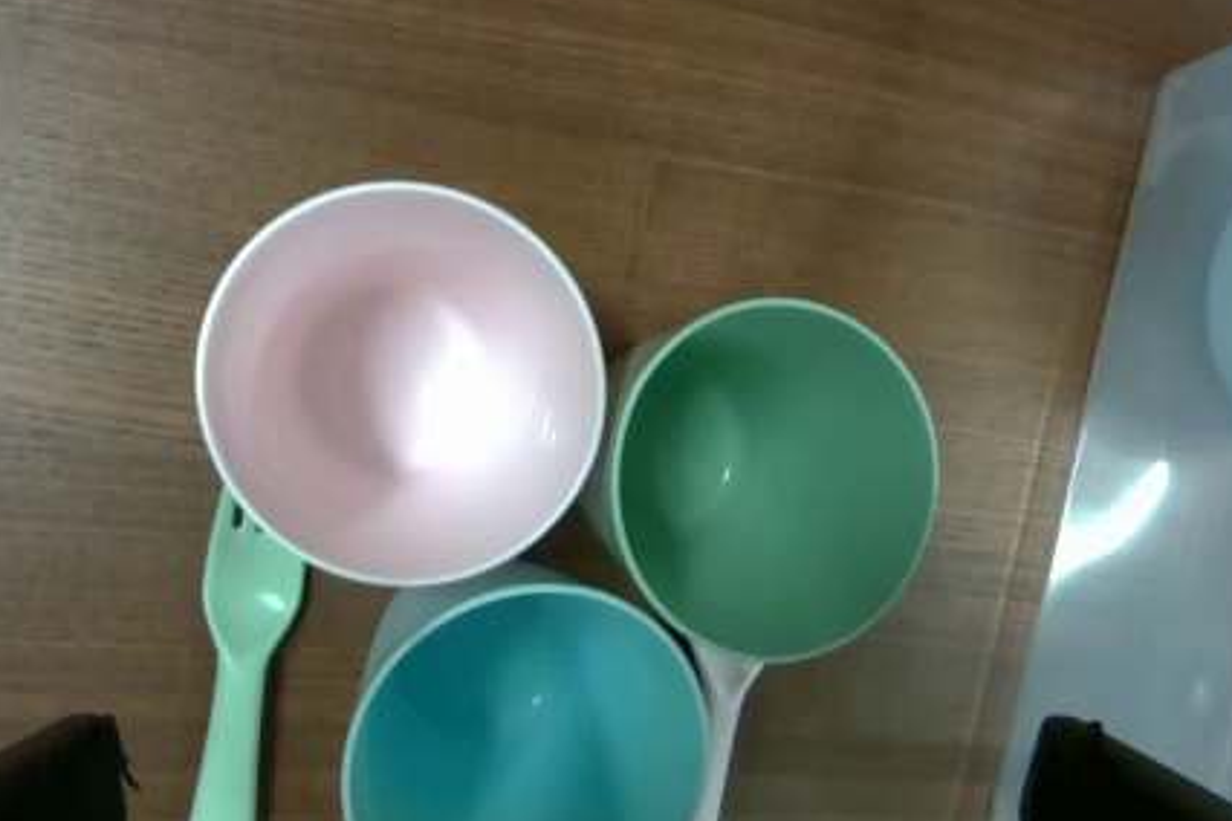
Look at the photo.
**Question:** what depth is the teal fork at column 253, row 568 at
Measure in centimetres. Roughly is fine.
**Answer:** 25 cm.

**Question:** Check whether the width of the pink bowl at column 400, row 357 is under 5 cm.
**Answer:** No.

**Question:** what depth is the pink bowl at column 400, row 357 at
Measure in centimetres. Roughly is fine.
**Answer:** 26 cm.

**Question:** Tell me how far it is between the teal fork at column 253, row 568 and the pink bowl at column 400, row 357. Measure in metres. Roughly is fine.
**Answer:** 0.07 m.

